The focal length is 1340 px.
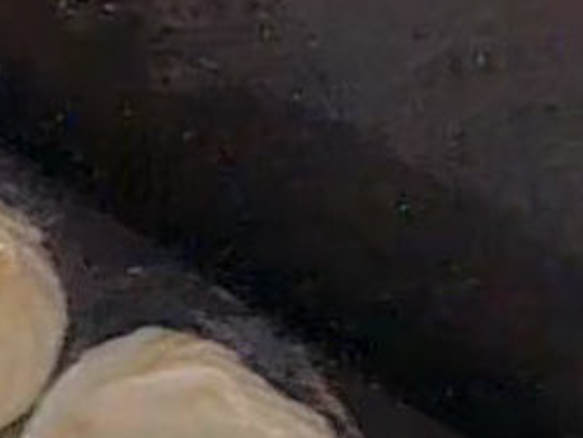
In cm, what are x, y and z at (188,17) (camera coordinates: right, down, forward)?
(-4.5, -8.6, 58.7)

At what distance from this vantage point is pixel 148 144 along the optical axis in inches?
23.67

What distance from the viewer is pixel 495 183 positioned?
1.819ft

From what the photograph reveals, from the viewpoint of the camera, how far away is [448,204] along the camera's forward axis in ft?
1.849

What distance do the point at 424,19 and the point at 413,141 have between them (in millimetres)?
48

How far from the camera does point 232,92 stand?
23.21 inches

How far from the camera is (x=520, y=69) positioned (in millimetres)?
543

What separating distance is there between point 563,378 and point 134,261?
190 mm

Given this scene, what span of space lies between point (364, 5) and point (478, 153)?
75 mm

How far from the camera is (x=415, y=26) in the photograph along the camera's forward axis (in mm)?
557

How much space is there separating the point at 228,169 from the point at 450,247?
102 mm

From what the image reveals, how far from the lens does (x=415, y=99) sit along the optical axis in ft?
1.850

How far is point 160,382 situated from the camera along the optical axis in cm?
56.6

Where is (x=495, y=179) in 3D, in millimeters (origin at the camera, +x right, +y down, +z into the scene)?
(79, -15, 555)

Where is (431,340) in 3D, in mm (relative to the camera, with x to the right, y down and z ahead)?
(57, 51, 569)

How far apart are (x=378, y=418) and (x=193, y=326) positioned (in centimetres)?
9.2

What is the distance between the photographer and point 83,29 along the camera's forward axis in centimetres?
59.5
